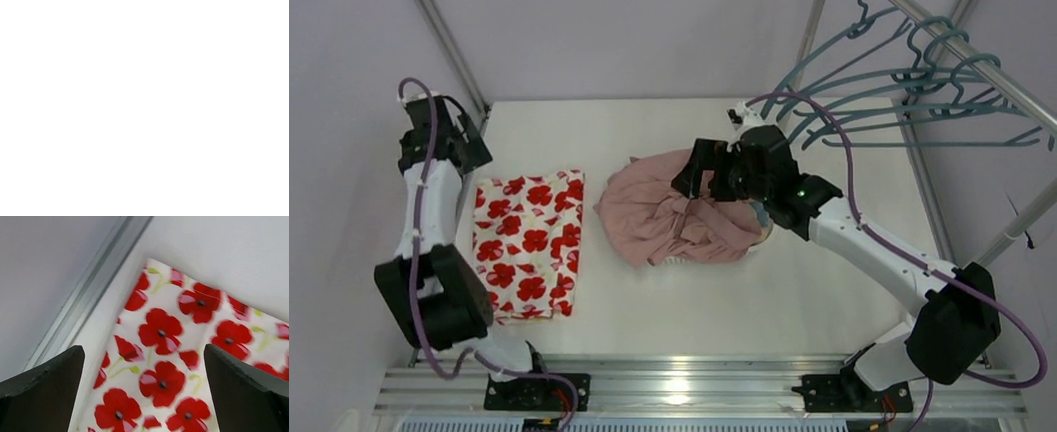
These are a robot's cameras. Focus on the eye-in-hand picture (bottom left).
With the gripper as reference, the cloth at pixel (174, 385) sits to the right.
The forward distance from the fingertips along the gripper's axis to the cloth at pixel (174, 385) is 2.1 in.
